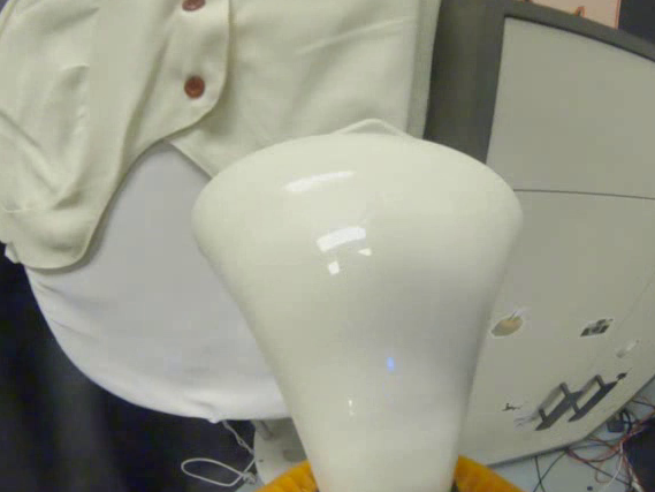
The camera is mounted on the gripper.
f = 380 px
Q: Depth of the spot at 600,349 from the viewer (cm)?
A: Around 38.1 cm.
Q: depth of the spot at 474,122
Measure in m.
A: I'd say 0.207 m.
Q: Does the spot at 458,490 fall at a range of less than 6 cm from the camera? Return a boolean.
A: False
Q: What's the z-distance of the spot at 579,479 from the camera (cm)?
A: The camera is 70.5 cm from the spot at 579,479.
